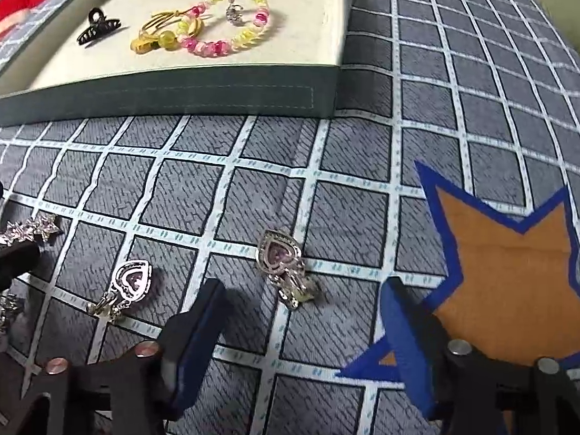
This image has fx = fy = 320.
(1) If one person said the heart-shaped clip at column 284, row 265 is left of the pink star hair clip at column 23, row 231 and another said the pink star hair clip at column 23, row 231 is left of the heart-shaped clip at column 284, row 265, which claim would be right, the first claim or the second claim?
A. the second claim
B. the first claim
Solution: A
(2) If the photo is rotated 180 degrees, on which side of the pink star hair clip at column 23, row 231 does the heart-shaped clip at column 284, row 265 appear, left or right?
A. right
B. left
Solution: B
